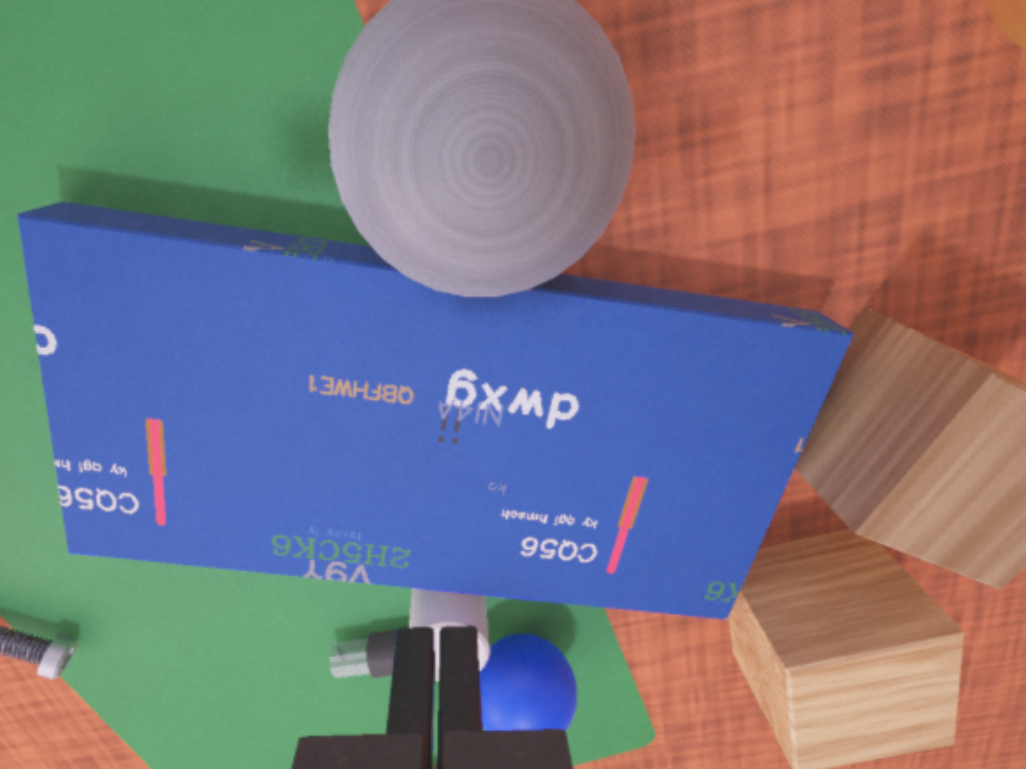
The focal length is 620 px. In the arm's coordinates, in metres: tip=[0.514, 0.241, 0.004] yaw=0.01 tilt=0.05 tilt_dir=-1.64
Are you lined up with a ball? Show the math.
Ball: pixel (482, 132)
Where the gripper would land: (443, 419)
Offset right in the picture ≈ 0.010 m
Offset up in the picture ≈ 0.081 m
Picture right, in the arm's axes = (cos(yaw), sin(yaw)) = (cos(0.01), sin(0.01)) = (1.000, 0.010)
Picture up, in the arm's axes = (-sin(yaw), cos(yaw)) = (-0.010, 1.000)
Move = offset right × picture right + offset up × picture up = 0.010 × (1.000, 0.010) + 0.081 × (-0.010, 1.000) = (0.009, 0.081) m
Goal = tip + move = (0.514, 0.241) + (0.009, 0.081) = (0.523, 0.322) m
Distance to move = √(0.009² + 0.081²) = 0.081 m
Lined up (within 0.02 m)? 0.081 ≥ 0.02, so no
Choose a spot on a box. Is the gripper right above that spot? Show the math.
Box: pixel (411, 416)
Where the gripper would land: (443, 419)
Offset right in the picture ≈ -0.009 m
Offset up in the picture ≈ 0.001 m
Picture right, in the arm's axes = (cos(yaw), sin(yaw)) = (cos(0.01), sin(0.01)) = (1.000, 0.010)
Picture up, in the arm's axes = (-sin(yaw), cos(yaw)) = (-0.010, 1.000)
Move = offset right × picture right + offset up × picture up = -0.009 × (1.000, 0.010) + 0.001 × (-0.010, 1.000) = (-0.009, 0.001) m
Goal = tip + move = (0.514, 0.241) + (-0.009, 0.001) = (0.505, 0.242) m
Distance to move = √((-0.009)² + 0.001²) = 0.009 m
Lined up (within 0.02 m)? 0.009 < 0.02, so yes
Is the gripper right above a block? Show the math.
Block: pixel (924, 452)
Where the gripper would land: (443, 419)
Offset right in the picture ≈ 0.122 m
Offset up in the picture ≈ 0.003 m
Picture right, in the arm's axes = (cos(yaw), sin(yaw)) = (cos(0.01), sin(0.01)) = (1.000, 0.010)
Picture up, in the arm's axes = (-sin(yaw), cos(yaw)) = (-0.010, 1.000)
Move = offset right × picture right + offset up × picture up = 0.122 × (1.000, 0.010) + 0.003 × (-0.010, 1.000) = (0.122, 0.004) m
Goal = tip + move = (0.514, 0.241) + (0.122, 0.004) = (0.636, 0.245) m
Distance to move = √(0.122² + 0.004²) = 0.122 m
Lined up (within 0.02 m)? 0.122 ≥ 0.02, so no
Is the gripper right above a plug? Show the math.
Plug: pixel (364, 655)
Where the gripper would land: (443, 419)
Offset right in the picture ≈ -0.034 m
Offset up in the picture ≈ -0.109 m
Picture right, in the arm's axes = (cos(yaw), sin(yaw)) = (cos(0.01), sin(0.01)) = (1.000, 0.010)
Picture up, in the arm's axes = (-sin(yaw), cos(yaw)) = (-0.010, 1.000)
Move = offset right × picture right + offset up × picture up = -0.034 × (1.000, 0.010) + (-0.109) × (-0.010, 1.000) = (-0.033, -0.109) m
Goal = tip + move = (0.514, 0.241) + (-0.033, -0.109) = (0.481, 0.132) m
Distance to move = √((-0.033)² + (-0.109)²) = 0.114 m
Lined up (within 0.02 m)? 0.114 ≥ 0.02, so no
